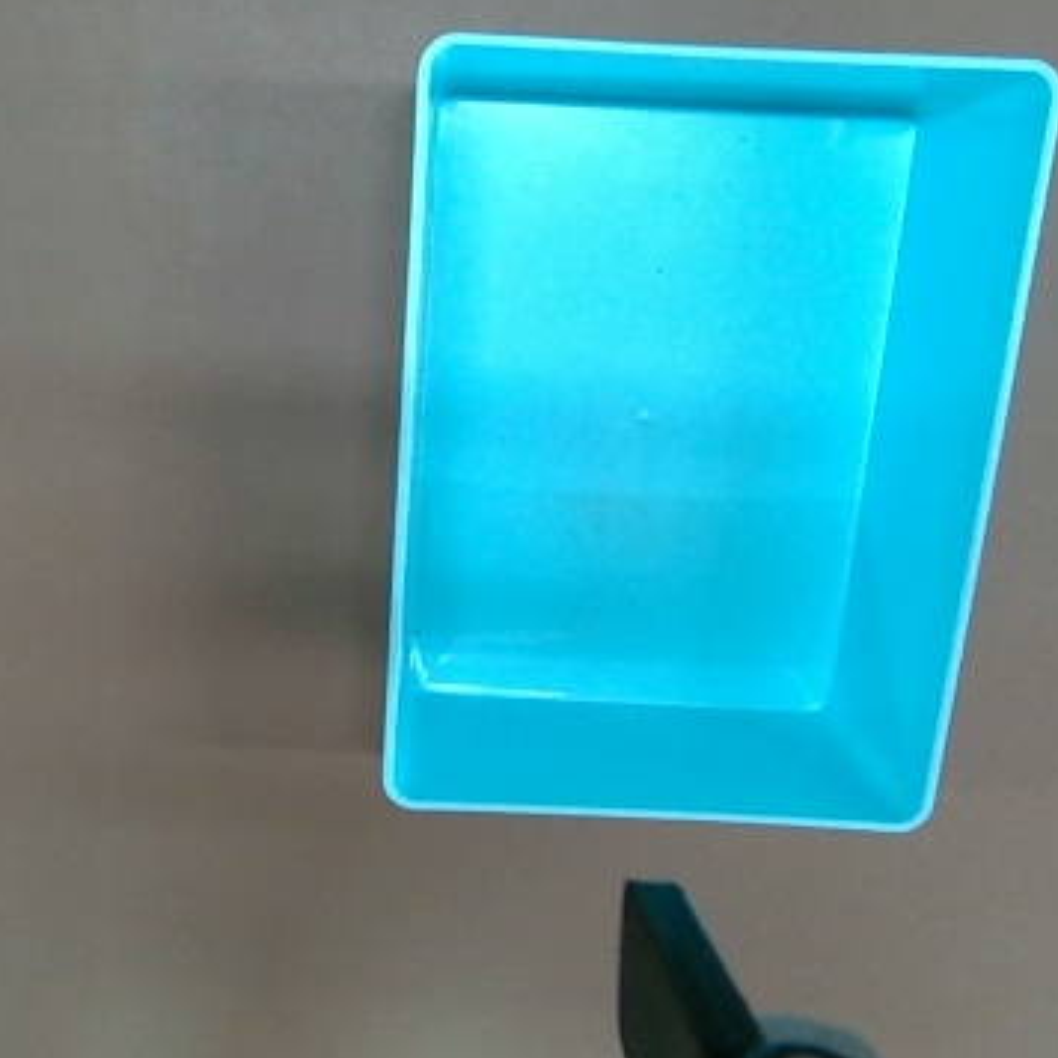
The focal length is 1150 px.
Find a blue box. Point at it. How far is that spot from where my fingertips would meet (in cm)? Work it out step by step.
Where the fingertips would meet: at (294, 910), depth ≈ 16.4 cm
Blue box: at (696, 435), depth ≈ 56.4 cm
Ahead = object depth - fingertip depth = 56.4 - 16.4 = 40.0 cm
Right of the fingertips ≈ 17.1 cm
Down from the fingertips ≈ -8.8 cm
Distance = √(ahead² + right² + down²) = √(40.0² + 17.1² + (-8.8)²) = 44.4 cm
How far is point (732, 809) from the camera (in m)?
0.499
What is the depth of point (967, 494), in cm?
47.3
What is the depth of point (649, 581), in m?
0.583
